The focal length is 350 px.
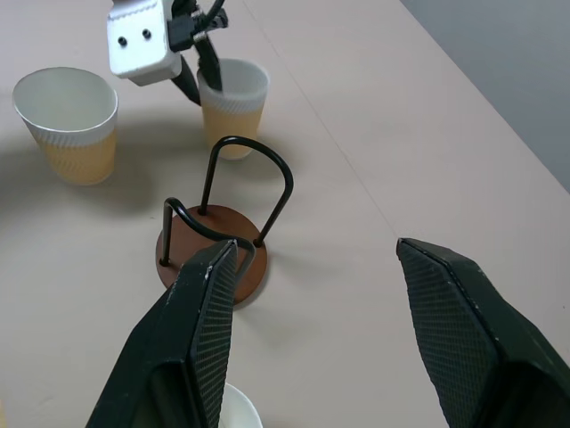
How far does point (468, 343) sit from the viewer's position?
0.218ft

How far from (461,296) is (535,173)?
65.9cm

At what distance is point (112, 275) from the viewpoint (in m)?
0.30

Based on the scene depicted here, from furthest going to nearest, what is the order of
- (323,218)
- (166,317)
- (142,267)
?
(323,218) > (142,267) > (166,317)

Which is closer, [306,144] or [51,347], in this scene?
[51,347]

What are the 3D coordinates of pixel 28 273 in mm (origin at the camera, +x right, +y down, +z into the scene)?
(-208, 49, 286)

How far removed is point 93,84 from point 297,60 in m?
0.32

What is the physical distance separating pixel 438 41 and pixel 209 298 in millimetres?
823

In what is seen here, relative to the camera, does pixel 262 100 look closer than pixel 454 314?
No

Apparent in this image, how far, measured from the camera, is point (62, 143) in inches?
10.98

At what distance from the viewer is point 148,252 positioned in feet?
1.06

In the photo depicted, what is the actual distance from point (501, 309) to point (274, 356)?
0.27m

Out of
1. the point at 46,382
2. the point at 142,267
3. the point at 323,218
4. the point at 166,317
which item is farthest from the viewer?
the point at 323,218

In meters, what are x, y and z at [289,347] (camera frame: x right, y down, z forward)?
(0.008, 0.120, 0.315)

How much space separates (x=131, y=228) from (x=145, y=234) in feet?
0.05

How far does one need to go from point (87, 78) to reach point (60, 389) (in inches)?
9.70

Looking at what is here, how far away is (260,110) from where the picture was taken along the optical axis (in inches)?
14.25

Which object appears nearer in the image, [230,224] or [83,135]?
[83,135]

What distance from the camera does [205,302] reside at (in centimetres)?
6.9

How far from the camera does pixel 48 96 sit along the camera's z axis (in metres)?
0.30

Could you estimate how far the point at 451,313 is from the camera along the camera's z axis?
7.2 centimetres

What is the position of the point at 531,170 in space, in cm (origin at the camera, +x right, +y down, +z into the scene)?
(42.4, -7.3, 59.1)

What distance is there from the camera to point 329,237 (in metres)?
0.39
